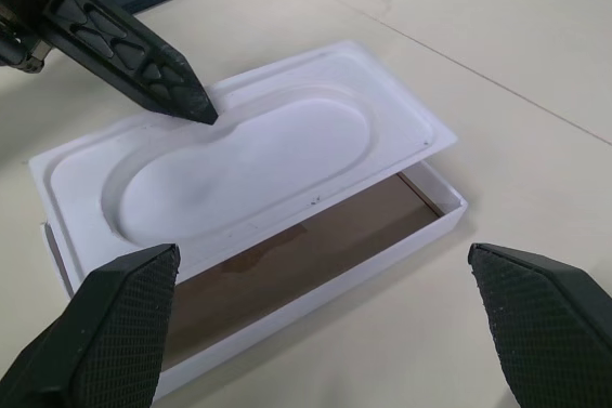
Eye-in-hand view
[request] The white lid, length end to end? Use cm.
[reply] 15.8 centimetres.
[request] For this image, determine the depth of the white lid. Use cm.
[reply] Around 18.8 centimetres.
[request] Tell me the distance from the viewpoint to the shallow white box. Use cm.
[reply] Estimated at 16.2 centimetres.
